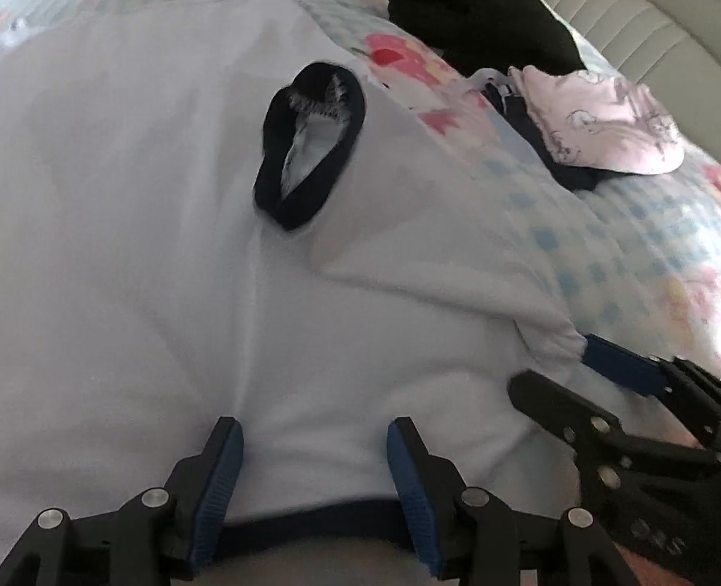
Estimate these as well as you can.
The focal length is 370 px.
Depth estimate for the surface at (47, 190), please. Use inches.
Around 4.5 inches
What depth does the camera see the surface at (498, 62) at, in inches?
Around 12.9 inches
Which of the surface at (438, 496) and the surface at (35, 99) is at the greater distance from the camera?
The surface at (35, 99)
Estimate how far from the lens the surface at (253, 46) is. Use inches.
Around 9.2 inches
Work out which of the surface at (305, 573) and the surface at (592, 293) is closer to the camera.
The surface at (305, 573)
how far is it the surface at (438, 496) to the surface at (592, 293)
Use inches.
Around 6.8 inches
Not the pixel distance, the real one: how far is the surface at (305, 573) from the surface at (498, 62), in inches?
Around 17.6 inches
